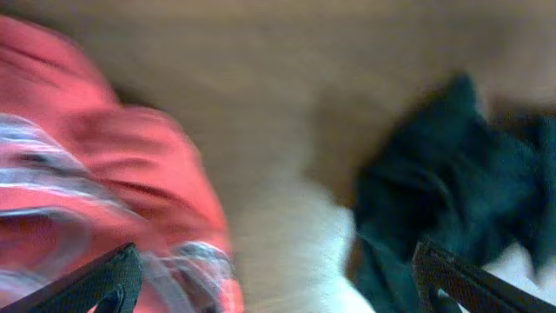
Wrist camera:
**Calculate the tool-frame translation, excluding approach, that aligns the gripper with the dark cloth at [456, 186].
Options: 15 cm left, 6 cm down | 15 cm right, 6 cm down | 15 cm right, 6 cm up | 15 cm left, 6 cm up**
15 cm right, 6 cm down

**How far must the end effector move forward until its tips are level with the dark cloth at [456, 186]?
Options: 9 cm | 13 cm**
13 cm

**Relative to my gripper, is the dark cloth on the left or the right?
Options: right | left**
right

